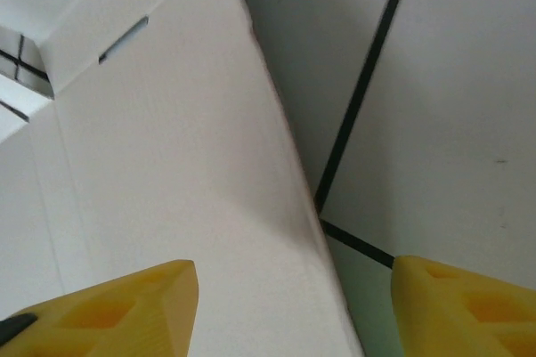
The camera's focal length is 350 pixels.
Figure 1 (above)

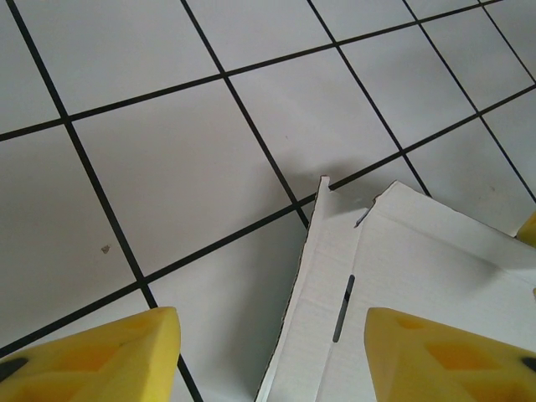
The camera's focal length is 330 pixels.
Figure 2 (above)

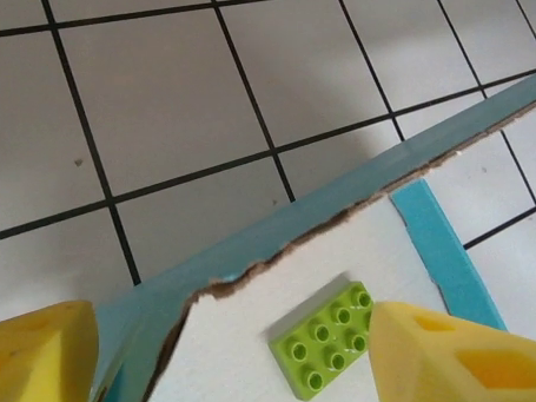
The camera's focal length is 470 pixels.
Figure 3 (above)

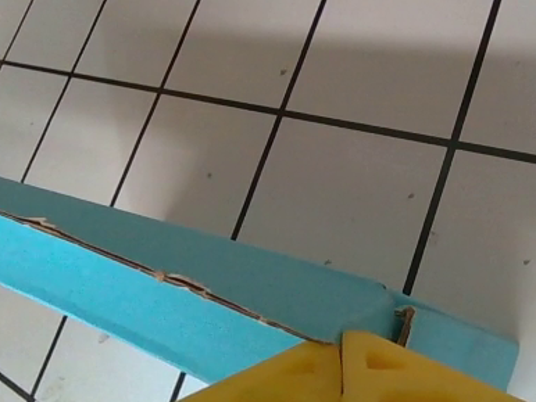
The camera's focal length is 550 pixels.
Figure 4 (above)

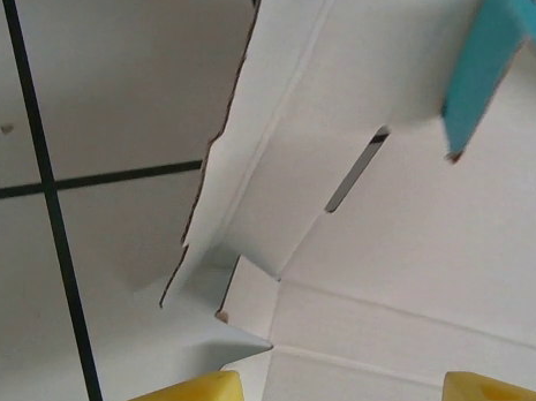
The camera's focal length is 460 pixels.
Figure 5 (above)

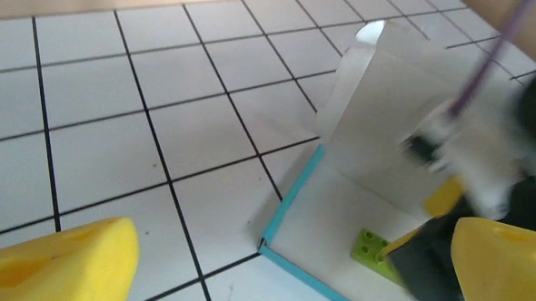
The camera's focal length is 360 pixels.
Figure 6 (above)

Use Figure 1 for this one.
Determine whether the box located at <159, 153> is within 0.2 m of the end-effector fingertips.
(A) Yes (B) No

A

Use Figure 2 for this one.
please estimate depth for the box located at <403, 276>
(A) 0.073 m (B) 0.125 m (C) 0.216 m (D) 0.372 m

C

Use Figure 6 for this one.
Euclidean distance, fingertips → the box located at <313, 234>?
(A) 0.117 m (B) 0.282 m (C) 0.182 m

B

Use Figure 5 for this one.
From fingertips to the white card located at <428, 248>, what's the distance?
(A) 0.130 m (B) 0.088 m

B

